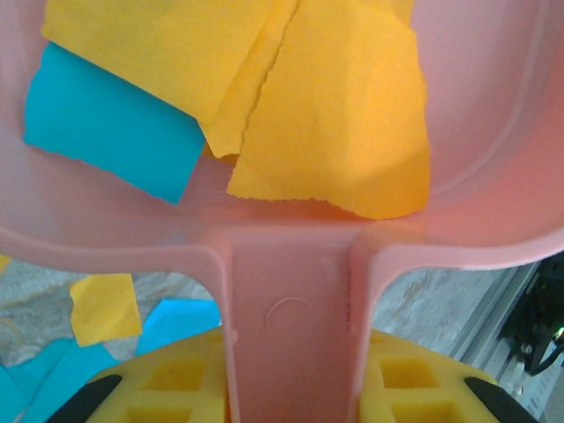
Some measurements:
Which horizontal direction in the frame leads the pink dustpan to the turquoise scrap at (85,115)?
left
To head to the pink dustpan, should the turquoise scrap move down or up in the image?
down
Does the width of the turquoise scrap fall short of 1 cm?
no
